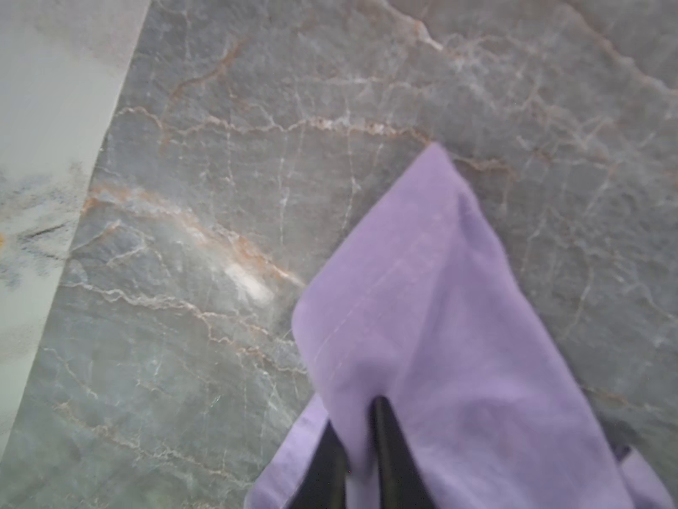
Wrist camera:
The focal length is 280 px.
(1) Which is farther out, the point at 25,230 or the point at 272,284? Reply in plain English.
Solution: The point at 25,230 is further away.
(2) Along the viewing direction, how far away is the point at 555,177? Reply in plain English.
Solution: Approximately 7.4 centimeters.
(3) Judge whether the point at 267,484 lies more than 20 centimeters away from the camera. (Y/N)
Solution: N
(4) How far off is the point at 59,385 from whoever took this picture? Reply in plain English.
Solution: Depth: 14.5 centimeters.
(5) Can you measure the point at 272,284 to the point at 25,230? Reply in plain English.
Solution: It comes to 11.7 centimeters.
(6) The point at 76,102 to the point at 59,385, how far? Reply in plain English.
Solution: Close to 12.1 centimeters.
